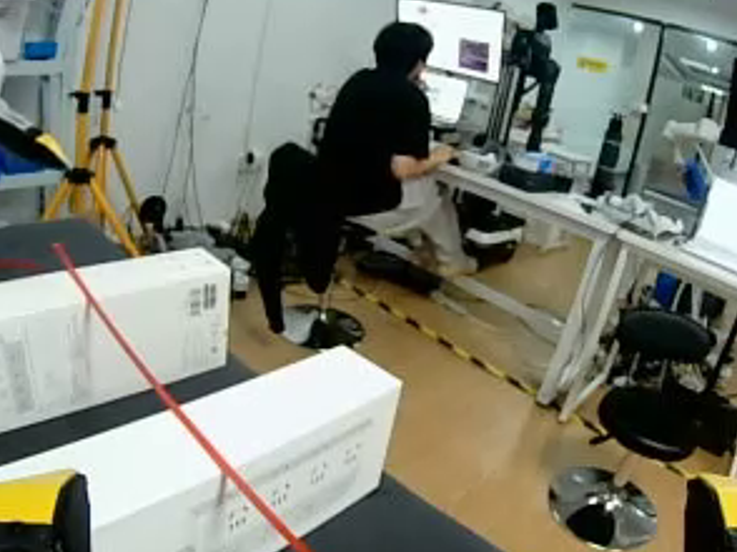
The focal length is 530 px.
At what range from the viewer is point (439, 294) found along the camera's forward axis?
2740mm

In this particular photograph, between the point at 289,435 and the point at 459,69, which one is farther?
the point at 459,69

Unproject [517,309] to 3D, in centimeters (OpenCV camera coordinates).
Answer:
(72.7, 16.9, 251.6)

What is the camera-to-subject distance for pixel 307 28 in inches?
116.85

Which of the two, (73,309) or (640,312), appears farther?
(640,312)

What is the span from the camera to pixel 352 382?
0.360 metres

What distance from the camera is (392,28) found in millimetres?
1875

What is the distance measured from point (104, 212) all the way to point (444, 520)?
1.855 meters

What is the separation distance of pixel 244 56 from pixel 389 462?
2.273 m

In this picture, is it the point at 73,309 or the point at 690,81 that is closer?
the point at 73,309

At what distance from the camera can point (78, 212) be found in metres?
1.799

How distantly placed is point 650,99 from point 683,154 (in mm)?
2628

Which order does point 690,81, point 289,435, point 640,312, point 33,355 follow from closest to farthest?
point 289,435 < point 33,355 < point 640,312 < point 690,81

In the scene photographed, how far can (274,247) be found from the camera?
1768 mm

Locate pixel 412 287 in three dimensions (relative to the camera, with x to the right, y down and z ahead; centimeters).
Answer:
(23.0, 5.9, 277.5)

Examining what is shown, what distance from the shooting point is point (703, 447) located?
1749 millimetres

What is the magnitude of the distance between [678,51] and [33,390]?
242.61 inches

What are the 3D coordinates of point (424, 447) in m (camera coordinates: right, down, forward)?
(0.177, 0.550, 1.625)

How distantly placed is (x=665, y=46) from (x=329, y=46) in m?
3.944

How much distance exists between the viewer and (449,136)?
2.487 metres

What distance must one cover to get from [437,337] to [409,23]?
1329mm

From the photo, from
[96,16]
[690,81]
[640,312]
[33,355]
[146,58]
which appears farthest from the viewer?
[690,81]

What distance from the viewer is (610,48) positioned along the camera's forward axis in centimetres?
507.0
